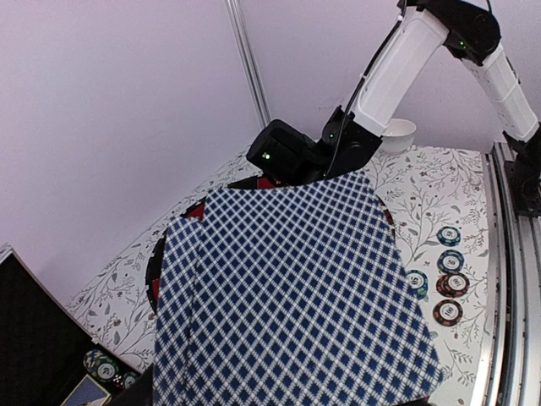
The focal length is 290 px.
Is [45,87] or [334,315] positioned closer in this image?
[334,315]

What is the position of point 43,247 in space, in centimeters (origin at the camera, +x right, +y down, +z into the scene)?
(-45.2, 9.7, 45.4)

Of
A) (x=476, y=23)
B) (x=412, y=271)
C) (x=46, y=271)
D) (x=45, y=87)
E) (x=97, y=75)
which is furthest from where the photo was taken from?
(x=97, y=75)

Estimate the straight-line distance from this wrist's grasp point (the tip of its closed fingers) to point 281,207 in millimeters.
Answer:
50

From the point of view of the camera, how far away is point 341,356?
0.208 ft

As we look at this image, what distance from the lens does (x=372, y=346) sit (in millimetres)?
64

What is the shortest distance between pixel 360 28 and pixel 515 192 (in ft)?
1.79

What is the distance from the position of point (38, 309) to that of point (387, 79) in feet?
1.78

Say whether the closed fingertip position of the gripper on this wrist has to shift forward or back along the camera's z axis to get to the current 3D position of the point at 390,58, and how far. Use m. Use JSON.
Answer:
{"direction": "forward", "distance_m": 0.209}

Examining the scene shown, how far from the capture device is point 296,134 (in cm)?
37.0

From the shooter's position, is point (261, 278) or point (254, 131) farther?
point (254, 131)

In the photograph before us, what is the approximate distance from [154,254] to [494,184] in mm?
762

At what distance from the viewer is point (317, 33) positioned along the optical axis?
2.338 ft

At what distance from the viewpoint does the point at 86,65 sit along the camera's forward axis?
18.81 inches

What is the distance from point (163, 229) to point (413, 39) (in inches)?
24.30

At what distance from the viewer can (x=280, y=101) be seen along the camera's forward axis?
3.023 feet

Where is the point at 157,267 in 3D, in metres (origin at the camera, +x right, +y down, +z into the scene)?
(-0.220, 0.136, 0.535)

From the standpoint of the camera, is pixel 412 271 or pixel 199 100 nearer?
pixel 412 271

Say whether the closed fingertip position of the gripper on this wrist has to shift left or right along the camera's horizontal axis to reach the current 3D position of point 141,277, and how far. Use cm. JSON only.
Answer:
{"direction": "left", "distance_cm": 25.1}

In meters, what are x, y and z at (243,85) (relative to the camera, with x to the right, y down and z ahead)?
(-0.081, -0.368, 0.888)

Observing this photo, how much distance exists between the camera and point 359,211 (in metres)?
0.10

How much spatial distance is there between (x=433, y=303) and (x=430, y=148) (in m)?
0.47

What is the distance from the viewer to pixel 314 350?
0.07m

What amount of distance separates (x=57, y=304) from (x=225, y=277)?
37.8 centimetres

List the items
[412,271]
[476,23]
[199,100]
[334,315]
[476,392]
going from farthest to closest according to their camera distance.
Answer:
[199,100], [412,271], [476,23], [476,392], [334,315]

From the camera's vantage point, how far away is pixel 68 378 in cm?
30.1

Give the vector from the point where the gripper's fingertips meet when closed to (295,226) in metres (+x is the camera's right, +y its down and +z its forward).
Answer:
(0.009, -0.043, 0.001)
